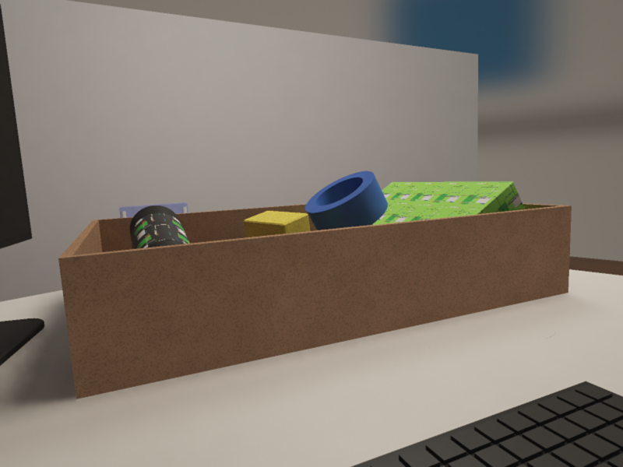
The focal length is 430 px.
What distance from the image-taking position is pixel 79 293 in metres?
0.35

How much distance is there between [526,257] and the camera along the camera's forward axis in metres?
0.55

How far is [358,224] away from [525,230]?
211 mm

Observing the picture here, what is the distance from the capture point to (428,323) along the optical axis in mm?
499

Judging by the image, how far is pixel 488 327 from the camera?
1.568 feet

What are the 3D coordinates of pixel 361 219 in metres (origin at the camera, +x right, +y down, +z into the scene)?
(0.068, -0.018, 0.580)

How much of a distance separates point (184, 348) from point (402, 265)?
0.796 ft

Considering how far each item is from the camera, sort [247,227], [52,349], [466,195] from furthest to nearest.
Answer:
[247,227] → [466,195] → [52,349]

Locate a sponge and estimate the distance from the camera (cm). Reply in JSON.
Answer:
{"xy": [276, 223], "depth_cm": 66.0}

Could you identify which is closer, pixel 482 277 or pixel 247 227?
pixel 482 277

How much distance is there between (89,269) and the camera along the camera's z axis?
353 mm

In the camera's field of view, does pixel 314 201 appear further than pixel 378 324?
Yes

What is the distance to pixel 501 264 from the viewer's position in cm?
53.6

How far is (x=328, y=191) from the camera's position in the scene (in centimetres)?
65.5

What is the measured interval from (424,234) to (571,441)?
0.26 metres

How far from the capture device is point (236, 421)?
0.32m

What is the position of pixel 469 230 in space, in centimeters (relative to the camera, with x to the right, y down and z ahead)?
(18.8, -0.3, 51.0)

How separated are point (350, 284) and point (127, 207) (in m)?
2.59
